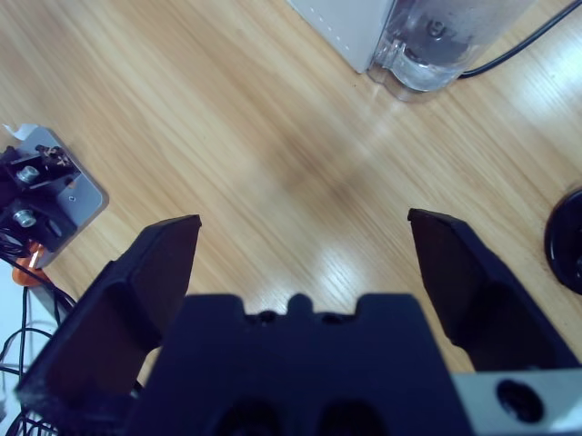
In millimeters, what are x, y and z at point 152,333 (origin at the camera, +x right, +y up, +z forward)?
(-44, -31, 82)

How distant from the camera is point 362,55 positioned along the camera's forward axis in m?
0.241

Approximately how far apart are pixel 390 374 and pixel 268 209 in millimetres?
238

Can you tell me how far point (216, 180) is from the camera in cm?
27.4

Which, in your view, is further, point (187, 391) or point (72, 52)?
point (72, 52)

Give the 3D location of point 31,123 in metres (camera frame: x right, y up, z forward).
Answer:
(-0.286, 0.116, 0.280)

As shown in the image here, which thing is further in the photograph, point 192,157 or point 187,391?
point 192,157

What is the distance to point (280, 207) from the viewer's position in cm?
27.2

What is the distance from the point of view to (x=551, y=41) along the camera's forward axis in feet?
0.852

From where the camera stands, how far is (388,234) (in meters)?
0.269

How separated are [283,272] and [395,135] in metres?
0.177

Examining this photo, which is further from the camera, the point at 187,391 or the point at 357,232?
the point at 357,232

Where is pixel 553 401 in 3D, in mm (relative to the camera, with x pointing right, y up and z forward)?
(42, -28, 43)

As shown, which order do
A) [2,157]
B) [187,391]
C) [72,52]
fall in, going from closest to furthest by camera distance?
[187,391] < [2,157] < [72,52]

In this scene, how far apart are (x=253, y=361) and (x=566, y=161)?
36.2cm

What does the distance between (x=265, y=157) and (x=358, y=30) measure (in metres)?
0.133

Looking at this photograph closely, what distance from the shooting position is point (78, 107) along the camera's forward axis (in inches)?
10.94

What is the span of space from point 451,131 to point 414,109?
0.140 feet

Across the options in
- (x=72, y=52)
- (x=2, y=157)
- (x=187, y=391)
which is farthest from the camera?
(x=72, y=52)

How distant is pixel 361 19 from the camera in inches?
8.11

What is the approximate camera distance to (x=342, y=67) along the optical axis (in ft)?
0.879

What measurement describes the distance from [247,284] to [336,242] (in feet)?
0.329

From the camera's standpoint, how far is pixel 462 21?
0.158 m
